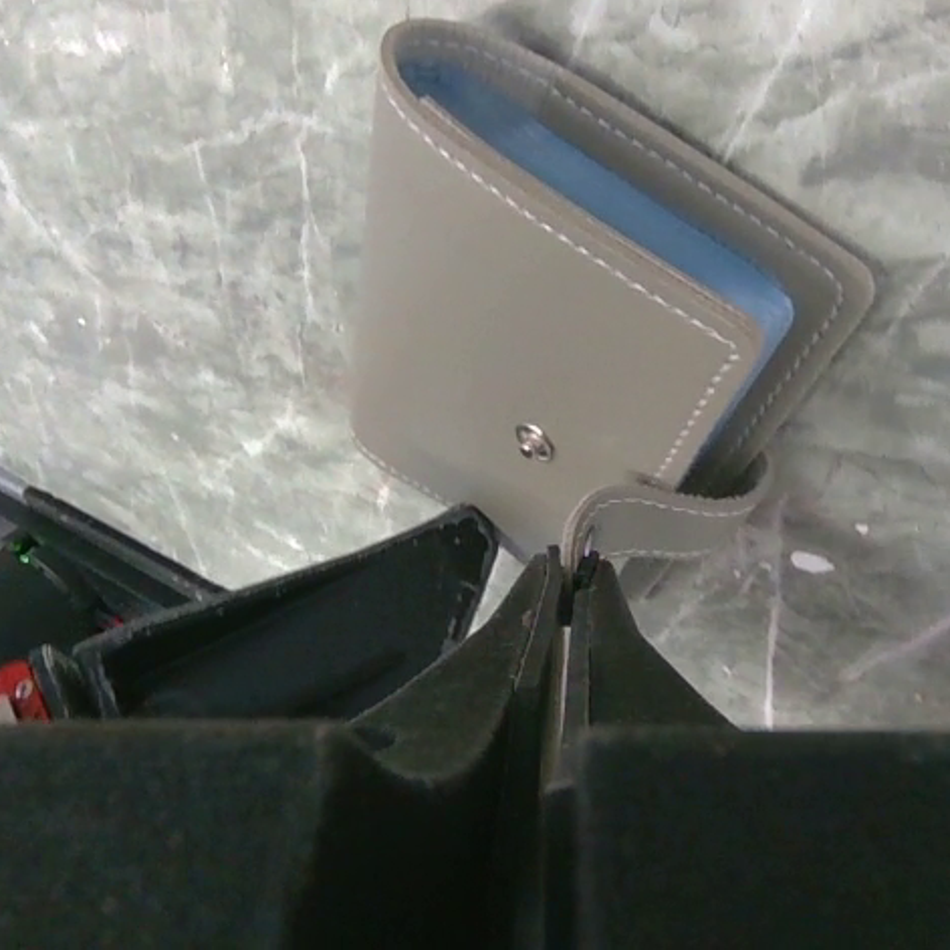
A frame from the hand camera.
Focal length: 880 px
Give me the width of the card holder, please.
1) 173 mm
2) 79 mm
2) 79 mm
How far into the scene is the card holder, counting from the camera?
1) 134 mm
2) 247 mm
1) 134 mm
